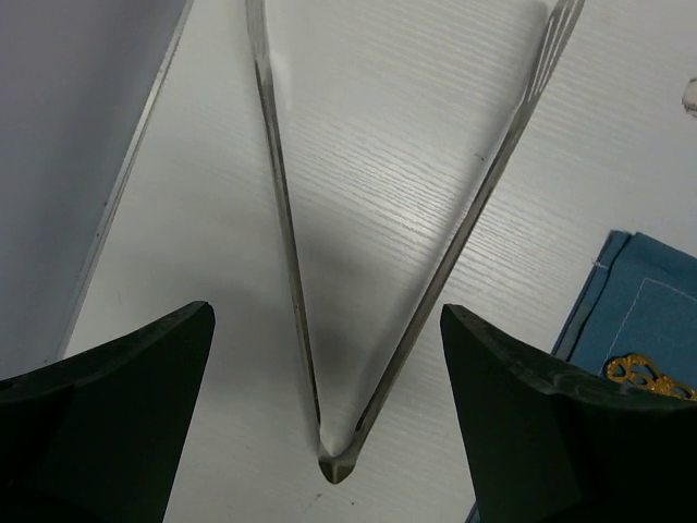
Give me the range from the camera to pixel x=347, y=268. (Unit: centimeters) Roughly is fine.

24 centimeters

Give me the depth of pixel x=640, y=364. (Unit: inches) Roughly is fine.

9 inches

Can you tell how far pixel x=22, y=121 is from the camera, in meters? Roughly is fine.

0.19 meters

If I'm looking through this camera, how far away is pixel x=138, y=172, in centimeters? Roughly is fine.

24 centimeters

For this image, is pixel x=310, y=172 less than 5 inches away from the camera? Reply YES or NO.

NO

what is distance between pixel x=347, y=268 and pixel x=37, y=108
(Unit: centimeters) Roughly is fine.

16 centimeters

